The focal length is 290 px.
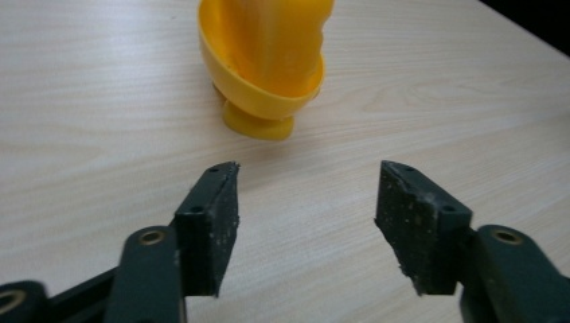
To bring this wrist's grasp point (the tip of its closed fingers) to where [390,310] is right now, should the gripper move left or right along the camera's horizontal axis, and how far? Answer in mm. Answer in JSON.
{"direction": "right", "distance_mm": 45}

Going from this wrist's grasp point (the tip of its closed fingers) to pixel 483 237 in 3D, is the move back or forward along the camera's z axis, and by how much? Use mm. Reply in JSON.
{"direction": "back", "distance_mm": 50}

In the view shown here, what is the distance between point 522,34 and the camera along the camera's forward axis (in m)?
0.578

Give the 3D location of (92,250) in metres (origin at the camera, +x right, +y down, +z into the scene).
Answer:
(-0.088, 0.041, 0.132)

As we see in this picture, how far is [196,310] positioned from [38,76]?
0.181 metres

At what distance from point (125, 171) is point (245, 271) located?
0.086 m

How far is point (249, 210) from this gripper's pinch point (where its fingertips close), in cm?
6.4

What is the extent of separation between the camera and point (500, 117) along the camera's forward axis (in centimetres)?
32.4

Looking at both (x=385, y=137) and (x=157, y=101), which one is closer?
(x=157, y=101)

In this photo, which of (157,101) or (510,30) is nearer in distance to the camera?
(157,101)

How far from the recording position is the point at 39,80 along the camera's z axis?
18.6cm

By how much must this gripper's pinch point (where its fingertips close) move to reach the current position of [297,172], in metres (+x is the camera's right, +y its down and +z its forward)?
(-0.001, 0.000, 0.080)

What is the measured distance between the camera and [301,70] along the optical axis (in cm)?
15.1

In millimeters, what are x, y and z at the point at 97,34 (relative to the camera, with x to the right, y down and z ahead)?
(-149, -101, 230)

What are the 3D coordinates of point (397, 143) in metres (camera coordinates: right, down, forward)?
(0.093, -0.015, 0.243)

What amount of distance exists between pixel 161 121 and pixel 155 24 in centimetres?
12.3

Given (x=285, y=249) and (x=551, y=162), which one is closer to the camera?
(x=285, y=249)

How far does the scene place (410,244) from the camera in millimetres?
82

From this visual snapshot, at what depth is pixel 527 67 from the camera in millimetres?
459

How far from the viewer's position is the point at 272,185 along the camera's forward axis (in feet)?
0.597

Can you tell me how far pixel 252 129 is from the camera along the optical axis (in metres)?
0.195

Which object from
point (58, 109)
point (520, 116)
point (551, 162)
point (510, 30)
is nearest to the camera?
point (58, 109)

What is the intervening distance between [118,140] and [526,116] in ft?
1.385

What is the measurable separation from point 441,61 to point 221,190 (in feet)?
1.306

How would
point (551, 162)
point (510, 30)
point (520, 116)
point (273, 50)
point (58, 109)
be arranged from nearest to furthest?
1. point (273, 50)
2. point (58, 109)
3. point (551, 162)
4. point (520, 116)
5. point (510, 30)

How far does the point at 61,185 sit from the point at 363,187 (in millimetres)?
176

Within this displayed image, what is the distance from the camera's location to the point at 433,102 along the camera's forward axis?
303 mm
